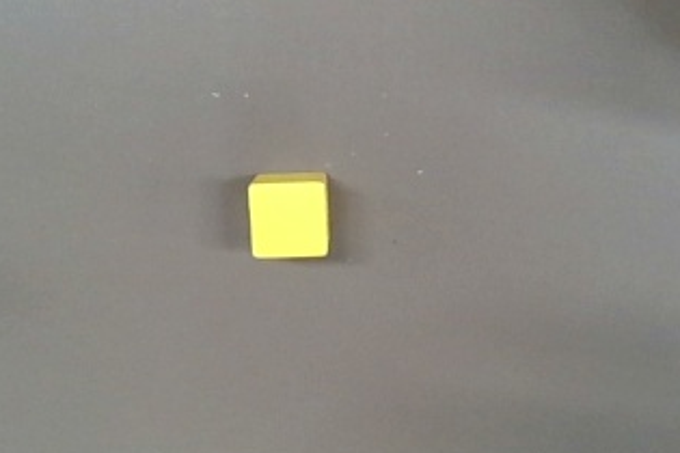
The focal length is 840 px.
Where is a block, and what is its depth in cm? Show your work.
Position in the image: (286, 216)
Opposite edges: (290, 173), (290, 259)
Apparent size = 259 − 173 = 86 px
Actual size ≈ 5.6 cm
Depth = focal length × actual size ÷ apparent size = 840 × 5.6 ÷ 86 = 54.7 cm
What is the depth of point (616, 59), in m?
0.565
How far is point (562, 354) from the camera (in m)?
0.604
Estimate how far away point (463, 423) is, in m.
0.617
